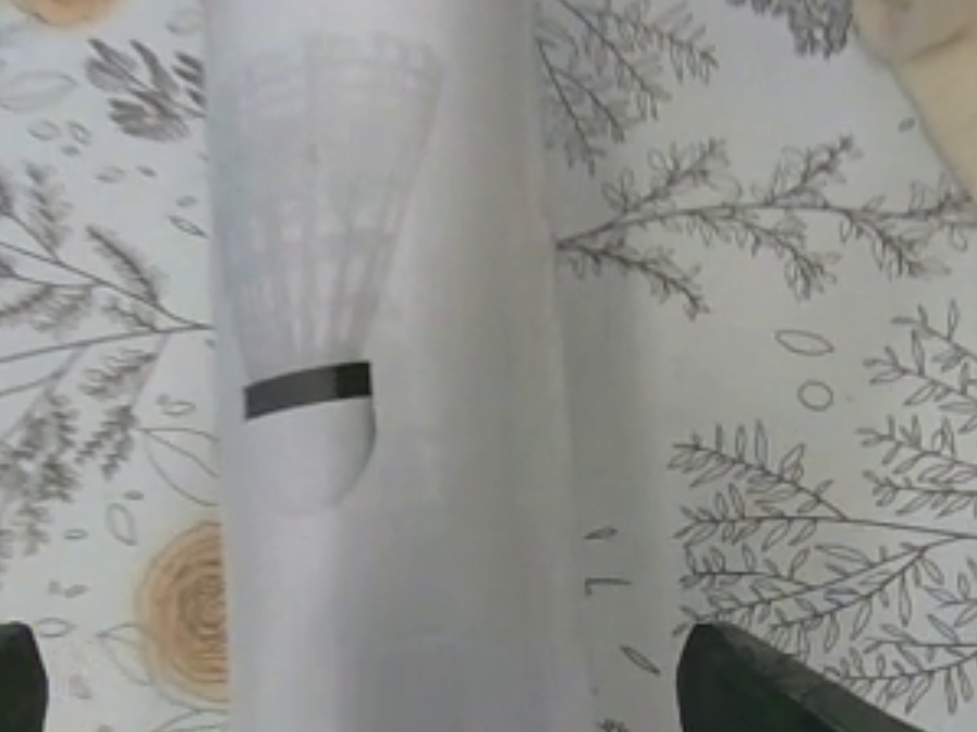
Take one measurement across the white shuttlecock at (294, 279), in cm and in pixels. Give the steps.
Physical size: about 7.8 cm
Edges: (258, 477), (340, 37)
Size in pixels = sqrt((340 - 258)^2 + (477 - 37)^2) = 448 px
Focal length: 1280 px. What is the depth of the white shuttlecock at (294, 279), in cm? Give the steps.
Distance = focal length * physical size / size in pixels = 1280 * 7.8 / 448 = 22.3 cm
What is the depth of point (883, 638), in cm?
24.8
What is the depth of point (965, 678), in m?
0.244
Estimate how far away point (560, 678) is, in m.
0.209
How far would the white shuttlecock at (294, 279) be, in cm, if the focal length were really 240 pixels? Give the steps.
Distance = focal length * physical size / size in pixels = 240 * 7.8 / 448 = 4.2 cm
